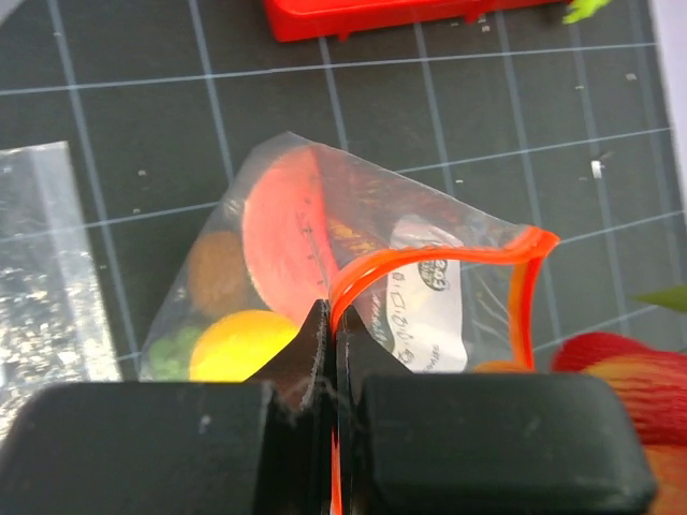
Operator: Is it the case that the spot at pixel column 220, row 17 lies farther from the camera than the spot at pixel column 462, row 106?
Robot: no
Operator: What depth does the camera see the spot at pixel column 194, row 192 at?
Robot: 13.9 inches, roughly.
Operator: Quick one: depth of the spot at pixel column 563, row 86?
Robot: About 19.0 inches from the camera.
Operator: What distance separates the spot at pixel column 586, row 311 from the spot at pixel column 194, row 192?
Robot: 17.6 inches
Operator: Depth to the spot at pixel column 586, row 311, please.
Robot: Somewhere near 19.3 inches.
Operator: How far do you reckon the spot at pixel column 57, row 262 is from the spot at pixel column 149, row 174?
Robot: About 3.8 inches apart.
Operator: I'm checking: the spot at pixel column 57, row 262 further than 7 inches from the camera?
Robot: yes
Operator: How far into the scene is the spot at pixel column 149, row 174, counting from the camera?
Robot: Around 13.5 inches.
